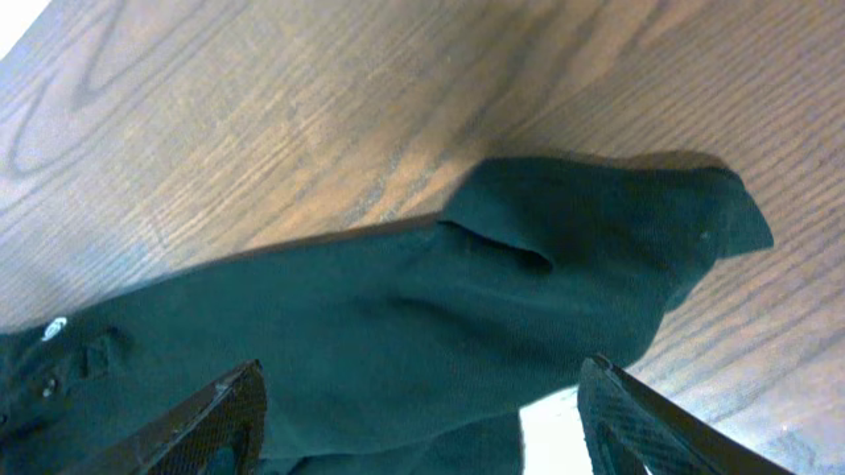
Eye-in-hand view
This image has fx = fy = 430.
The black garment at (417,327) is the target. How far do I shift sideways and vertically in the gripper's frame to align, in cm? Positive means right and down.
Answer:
-0.1, 7.3
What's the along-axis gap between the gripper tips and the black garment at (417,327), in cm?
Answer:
12.1
